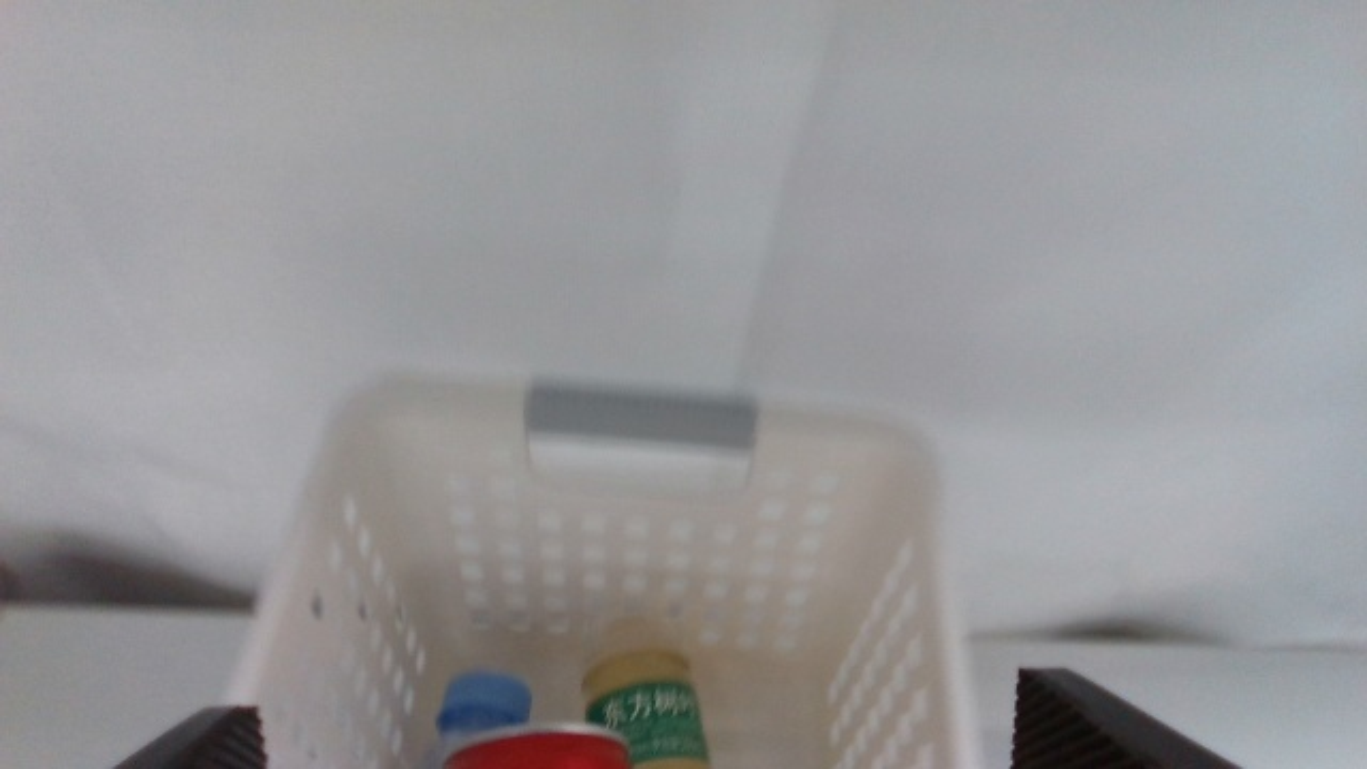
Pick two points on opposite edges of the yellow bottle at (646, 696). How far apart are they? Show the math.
True span: about 4.0 cm
Endpoints: (588, 707), (693, 688)
Apparent span = sqrt((693 - 588)^2 + (707 - 688)^2) = 107 px
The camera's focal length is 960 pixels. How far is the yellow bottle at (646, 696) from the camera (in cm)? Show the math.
Depth = focal length * true span / apparent span = 960 * 4.0 / 107 = 35.9 cm
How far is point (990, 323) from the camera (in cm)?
26.6
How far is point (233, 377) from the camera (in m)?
0.305
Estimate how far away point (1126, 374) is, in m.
0.280
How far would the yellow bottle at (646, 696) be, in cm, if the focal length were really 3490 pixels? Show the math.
Depth = focal length * true span / apparent span = 3490 * 4.0 / 107 = 130.5 cm
